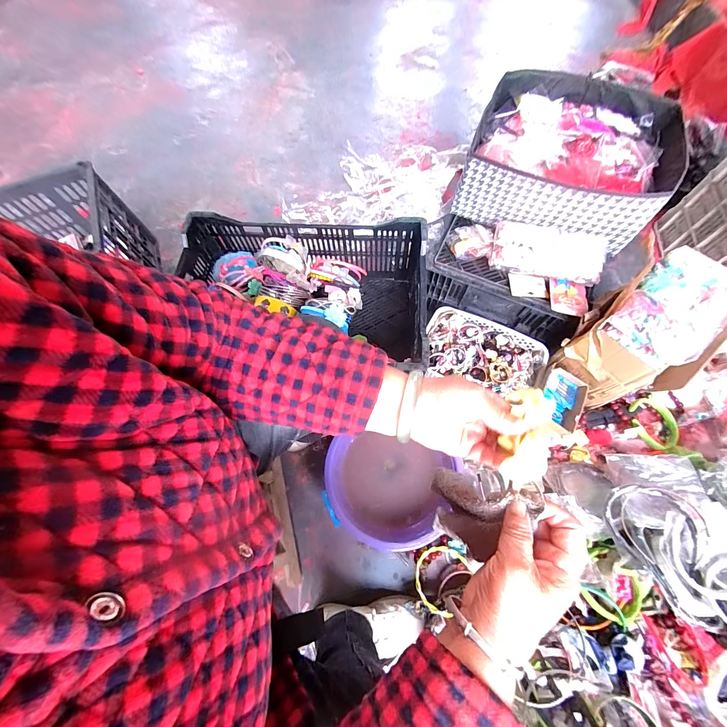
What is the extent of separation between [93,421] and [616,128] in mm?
1058

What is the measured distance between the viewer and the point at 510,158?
666mm

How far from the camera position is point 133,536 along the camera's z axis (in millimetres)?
161

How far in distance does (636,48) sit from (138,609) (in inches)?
91.43

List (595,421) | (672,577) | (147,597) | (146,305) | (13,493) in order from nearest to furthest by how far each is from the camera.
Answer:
(13,493), (147,597), (146,305), (672,577), (595,421)

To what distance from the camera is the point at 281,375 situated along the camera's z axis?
0.29m

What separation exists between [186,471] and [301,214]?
1053mm

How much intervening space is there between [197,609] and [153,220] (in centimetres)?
135.7

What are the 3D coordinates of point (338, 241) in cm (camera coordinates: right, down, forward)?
(-6.9, -33.2, 83.8)

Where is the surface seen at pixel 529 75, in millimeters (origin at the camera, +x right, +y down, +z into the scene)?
(386, -669, 713)

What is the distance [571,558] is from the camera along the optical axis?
232 millimetres

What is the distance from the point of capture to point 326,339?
1.018ft

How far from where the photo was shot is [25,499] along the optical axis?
127 millimetres

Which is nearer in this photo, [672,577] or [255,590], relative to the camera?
[255,590]

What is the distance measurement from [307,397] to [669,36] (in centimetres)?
213.7

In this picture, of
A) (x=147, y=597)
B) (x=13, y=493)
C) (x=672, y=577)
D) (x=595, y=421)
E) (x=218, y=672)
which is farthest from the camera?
(x=595, y=421)

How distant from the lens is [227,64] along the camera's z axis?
5.588 feet

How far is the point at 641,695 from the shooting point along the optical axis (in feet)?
1.89

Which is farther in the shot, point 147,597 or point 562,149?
point 562,149

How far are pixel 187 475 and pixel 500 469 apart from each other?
244 mm

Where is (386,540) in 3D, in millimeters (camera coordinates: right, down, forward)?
(48, 361, 627)

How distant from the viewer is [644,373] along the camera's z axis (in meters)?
0.58
